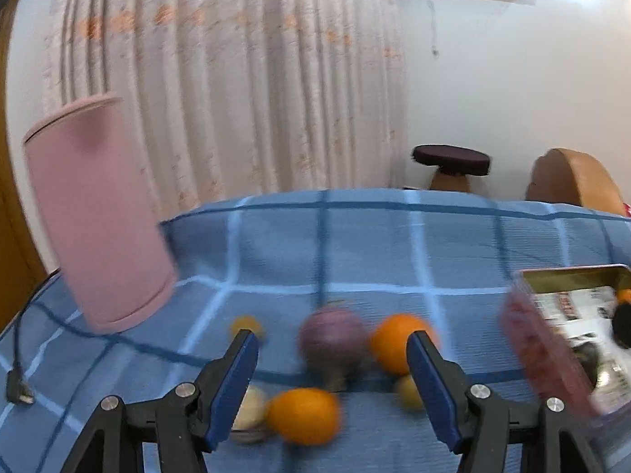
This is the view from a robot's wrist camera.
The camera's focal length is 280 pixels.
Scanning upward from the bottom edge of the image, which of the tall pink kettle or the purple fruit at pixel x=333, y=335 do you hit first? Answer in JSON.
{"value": "the purple fruit"}

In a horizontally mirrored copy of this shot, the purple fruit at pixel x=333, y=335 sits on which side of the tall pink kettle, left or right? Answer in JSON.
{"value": "left"}

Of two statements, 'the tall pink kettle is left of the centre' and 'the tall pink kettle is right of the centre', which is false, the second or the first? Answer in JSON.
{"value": "the second"}

